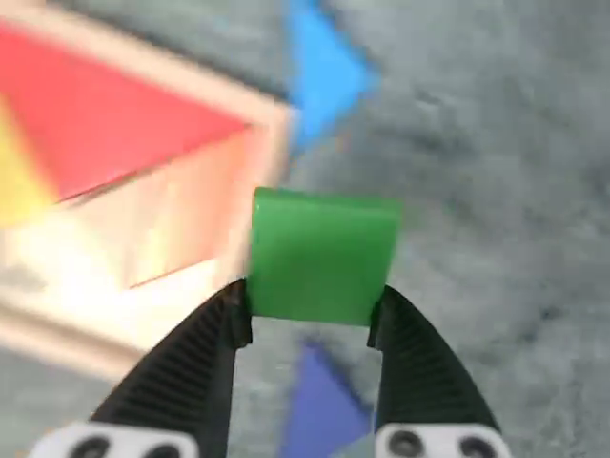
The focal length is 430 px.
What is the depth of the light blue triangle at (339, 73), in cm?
13.4
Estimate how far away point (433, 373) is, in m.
0.09
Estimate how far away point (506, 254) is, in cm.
16.0
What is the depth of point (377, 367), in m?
0.17
